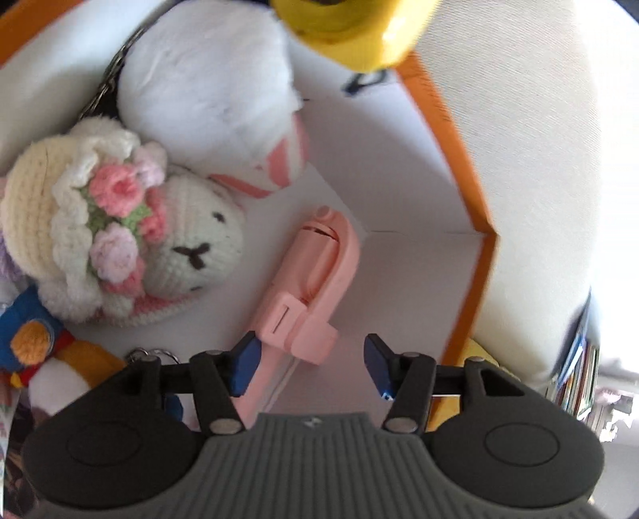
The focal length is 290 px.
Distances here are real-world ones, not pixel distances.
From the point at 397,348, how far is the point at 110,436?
0.24 metres

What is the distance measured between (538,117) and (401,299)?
25.8 cm

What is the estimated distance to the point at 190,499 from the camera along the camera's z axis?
0.04 meters

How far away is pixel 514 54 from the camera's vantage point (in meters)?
0.18

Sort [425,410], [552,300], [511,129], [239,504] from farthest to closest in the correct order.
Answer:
[552,300] > [511,129] > [425,410] > [239,504]

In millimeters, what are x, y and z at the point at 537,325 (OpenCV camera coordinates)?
(485, 117, 504)

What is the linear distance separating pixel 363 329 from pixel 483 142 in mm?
250

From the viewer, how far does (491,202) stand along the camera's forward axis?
344 mm

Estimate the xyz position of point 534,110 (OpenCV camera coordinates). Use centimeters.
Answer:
(23.7, -17.2, 21.9)

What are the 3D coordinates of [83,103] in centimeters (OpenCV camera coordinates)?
(-13.7, -10.0, 11.7)

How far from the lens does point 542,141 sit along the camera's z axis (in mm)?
243

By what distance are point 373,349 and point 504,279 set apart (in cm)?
45.7

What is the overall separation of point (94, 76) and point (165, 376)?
179 mm

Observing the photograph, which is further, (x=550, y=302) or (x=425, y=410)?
(x=550, y=302)

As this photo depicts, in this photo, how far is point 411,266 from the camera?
0.29 meters

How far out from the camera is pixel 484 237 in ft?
0.85

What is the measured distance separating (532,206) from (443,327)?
0.795ft

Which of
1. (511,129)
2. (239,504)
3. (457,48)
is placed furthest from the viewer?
(511,129)

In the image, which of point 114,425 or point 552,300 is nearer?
point 114,425

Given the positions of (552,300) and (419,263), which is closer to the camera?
(419,263)

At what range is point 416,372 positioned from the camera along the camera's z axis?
0.08 metres

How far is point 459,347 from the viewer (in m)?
0.22

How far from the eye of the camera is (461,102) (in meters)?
0.25
